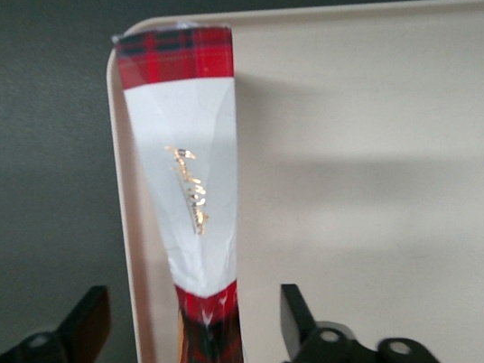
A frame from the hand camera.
[request] At which pixel can you see the cream-white tray, and how far away, in centimeters? If it isn't there, say 'None'.
[reply] (378, 186), 23 centimeters
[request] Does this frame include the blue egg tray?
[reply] No.
